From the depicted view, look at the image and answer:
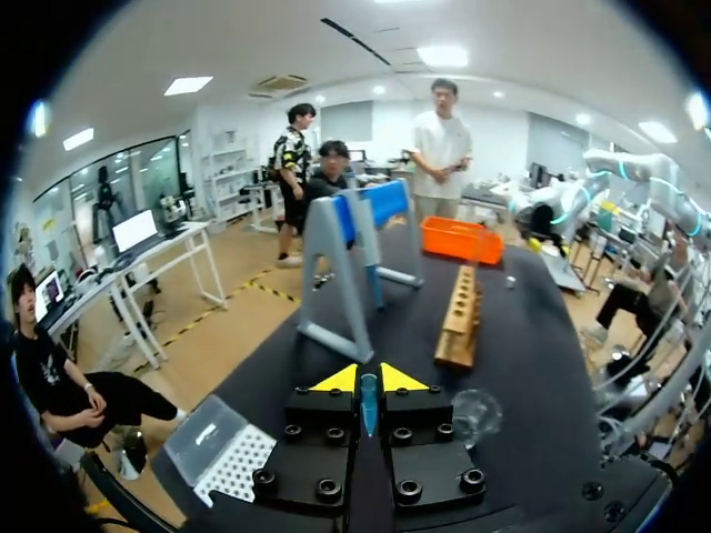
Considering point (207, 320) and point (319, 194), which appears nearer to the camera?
point (319, 194)

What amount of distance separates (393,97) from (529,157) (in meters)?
3.337

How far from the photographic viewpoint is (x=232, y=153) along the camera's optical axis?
145.54 inches

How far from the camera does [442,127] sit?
1.261 meters

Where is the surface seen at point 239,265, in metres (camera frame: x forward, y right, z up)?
(2.420, -1.454, 0.136)

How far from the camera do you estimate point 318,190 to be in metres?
1.459

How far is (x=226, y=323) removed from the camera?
1582 millimetres

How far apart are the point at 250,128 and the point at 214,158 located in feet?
3.510

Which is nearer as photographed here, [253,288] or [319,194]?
[319,194]

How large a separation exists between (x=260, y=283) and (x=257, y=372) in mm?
1897

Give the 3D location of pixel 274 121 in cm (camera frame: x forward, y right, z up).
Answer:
(426.9, -211.7, 361.3)

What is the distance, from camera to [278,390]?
1.129 feet

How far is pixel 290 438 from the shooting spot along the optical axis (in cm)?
6.3

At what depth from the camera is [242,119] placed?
3.557 meters

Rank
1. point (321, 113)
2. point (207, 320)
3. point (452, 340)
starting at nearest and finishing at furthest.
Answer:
point (452, 340) → point (207, 320) → point (321, 113)

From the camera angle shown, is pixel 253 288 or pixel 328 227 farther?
pixel 253 288

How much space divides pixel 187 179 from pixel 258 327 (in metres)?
4.915

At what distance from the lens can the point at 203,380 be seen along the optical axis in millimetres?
1123

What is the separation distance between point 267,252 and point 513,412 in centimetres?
286.4

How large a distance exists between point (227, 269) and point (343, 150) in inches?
74.09

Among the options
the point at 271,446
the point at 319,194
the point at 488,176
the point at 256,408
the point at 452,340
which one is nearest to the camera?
the point at 271,446

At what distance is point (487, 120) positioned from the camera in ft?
12.533

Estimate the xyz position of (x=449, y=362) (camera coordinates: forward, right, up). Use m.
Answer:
(0.383, 0.147, -0.151)
